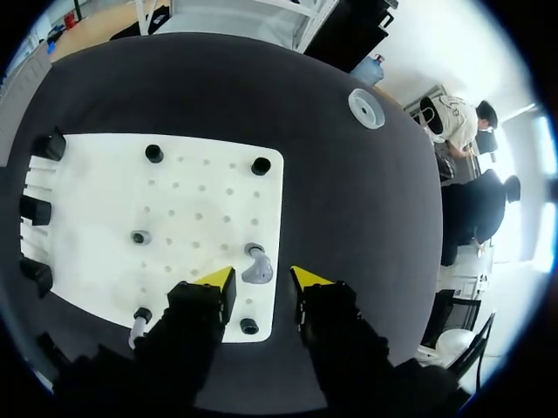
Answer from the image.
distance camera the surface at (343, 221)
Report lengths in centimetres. Its depth is about 16.6cm.
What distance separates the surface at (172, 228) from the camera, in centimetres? 11.6cm.
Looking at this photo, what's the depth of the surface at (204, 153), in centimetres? 13.0cm from the camera.
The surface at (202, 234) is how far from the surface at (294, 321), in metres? 0.109m
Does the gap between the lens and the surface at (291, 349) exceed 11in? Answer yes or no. no
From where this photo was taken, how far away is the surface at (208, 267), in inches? 4.7in.
